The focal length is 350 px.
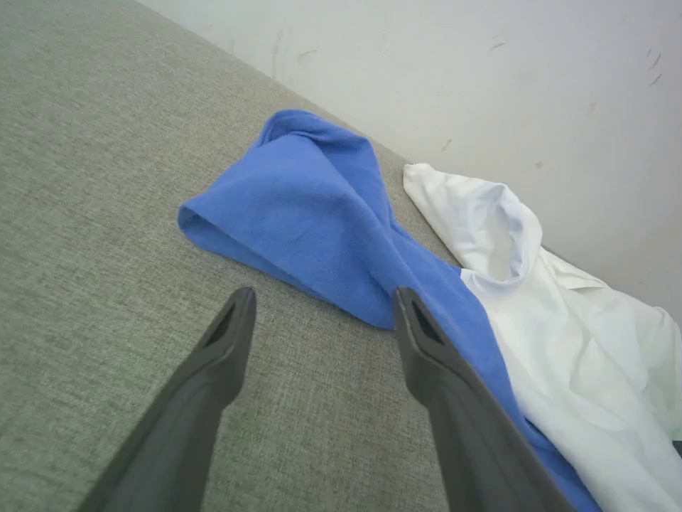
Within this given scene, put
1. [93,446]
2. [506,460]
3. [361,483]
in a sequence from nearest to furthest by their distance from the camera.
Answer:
[506,460] → [93,446] → [361,483]

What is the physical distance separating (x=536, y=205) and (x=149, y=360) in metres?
0.56

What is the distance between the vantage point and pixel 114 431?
113 mm

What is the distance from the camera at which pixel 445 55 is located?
42.2cm

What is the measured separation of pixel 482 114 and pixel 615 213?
0.858ft

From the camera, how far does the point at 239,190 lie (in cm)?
14.2

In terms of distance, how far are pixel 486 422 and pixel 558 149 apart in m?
0.52

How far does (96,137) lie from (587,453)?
28.5 centimetres

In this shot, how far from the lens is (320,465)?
135mm

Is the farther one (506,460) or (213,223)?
(213,223)

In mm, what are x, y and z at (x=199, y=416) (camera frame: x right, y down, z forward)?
(-27, 30, 66)

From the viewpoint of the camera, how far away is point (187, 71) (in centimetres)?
26.2

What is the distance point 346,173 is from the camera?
0.602 feet

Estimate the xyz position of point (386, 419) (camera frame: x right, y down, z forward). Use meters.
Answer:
(0.019, 0.072, 0.156)

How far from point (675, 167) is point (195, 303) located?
0.61m

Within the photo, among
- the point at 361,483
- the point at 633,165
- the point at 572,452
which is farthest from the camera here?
the point at 633,165

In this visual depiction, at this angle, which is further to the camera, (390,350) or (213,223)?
(390,350)

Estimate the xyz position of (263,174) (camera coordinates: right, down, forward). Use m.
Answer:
(-0.032, -0.033, 0.145)

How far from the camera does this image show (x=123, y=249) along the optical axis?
14.6cm

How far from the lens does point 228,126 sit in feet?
0.77

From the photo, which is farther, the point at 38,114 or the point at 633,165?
the point at 633,165

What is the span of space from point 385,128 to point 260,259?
0.39m

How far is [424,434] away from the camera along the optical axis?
0.16 metres
